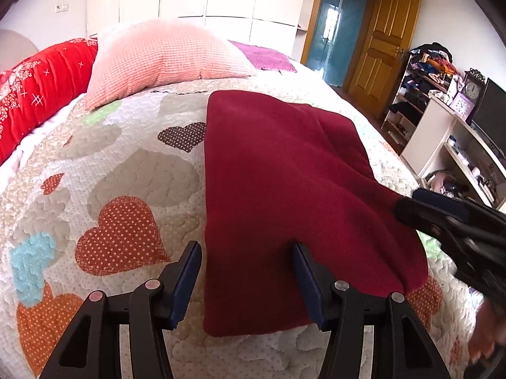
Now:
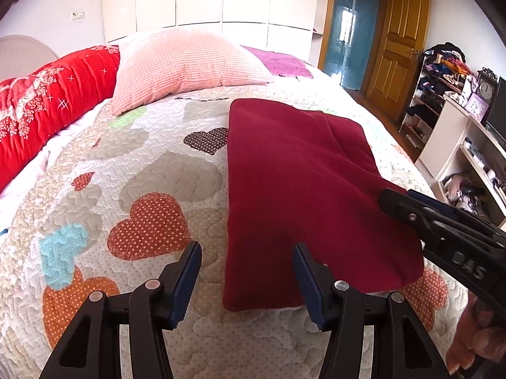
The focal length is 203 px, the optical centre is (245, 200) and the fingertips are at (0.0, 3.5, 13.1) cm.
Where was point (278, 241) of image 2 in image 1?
[267, 246]
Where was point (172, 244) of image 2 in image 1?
[143, 256]
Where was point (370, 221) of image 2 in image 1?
[369, 223]
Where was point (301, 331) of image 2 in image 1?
[293, 351]
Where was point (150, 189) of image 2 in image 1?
[120, 192]
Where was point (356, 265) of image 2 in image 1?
[354, 270]
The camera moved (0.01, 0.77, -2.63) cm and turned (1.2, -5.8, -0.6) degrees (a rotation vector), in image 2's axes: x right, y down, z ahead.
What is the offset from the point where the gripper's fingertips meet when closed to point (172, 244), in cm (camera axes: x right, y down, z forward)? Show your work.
Match in image 1: (143, 256)
Lens distortion: too large to triangulate
Depth ≈ 18.7 cm
Right of the camera ≈ -7.2 cm
Down from the camera ≈ 4.3 cm
From the fingertips = (right, down, depth) − fingertips = (-7.2, 4.3, 18.7) − (0.0, 3.5, 13.1) = (-7.2, 0.8, 5.6) cm
If I closed now, would that point be between the fingertips? no
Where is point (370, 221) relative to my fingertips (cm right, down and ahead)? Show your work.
Match in image 1: (369, 223)
Lens distortion: too large to triangulate
Depth ≈ 16.4 cm
Right of the camera ≈ 11.8 cm
Down from the camera ≈ 1.9 cm
From the fingertips = (right, down, depth) − fingertips = (11.8, 1.9, 16.4) − (0.0, 3.5, 13.1) = (11.8, -1.6, 3.3) cm
If I closed now, would that point be between the fingertips? no
